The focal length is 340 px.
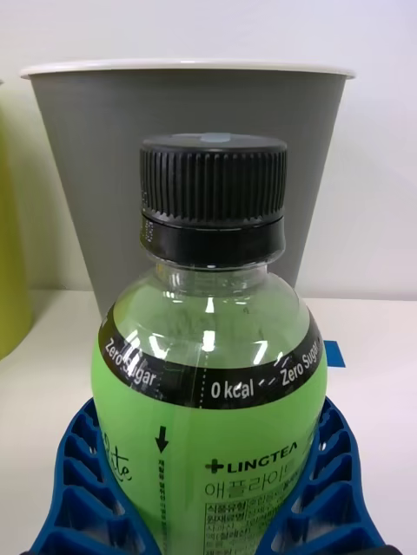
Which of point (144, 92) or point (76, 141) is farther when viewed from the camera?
point (76, 141)

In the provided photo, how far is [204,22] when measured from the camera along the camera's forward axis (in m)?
0.292

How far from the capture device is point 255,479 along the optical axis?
4.83 inches

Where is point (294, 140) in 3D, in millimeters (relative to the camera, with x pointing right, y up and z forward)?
(45, 72, 176)

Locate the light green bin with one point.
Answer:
(8,261)

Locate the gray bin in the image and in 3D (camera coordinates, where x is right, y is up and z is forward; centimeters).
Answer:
(104, 174), at (-5.4, 5.5, 18.0)

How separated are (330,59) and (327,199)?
0.128 metres

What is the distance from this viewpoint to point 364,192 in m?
0.355

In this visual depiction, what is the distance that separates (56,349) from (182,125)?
26.0cm

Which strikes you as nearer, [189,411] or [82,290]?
[189,411]

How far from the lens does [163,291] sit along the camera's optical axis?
12.8 cm

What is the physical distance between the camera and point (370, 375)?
0.980 feet

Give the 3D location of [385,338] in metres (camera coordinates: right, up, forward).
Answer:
(0.181, -0.062, 0.345)

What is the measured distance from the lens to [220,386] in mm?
111

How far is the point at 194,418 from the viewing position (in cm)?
11.1

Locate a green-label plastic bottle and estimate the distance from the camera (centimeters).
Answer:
(209, 347), 11.5 centimeters

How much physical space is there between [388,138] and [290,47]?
0.127 m

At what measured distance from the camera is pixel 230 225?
109mm

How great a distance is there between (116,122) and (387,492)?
262 millimetres
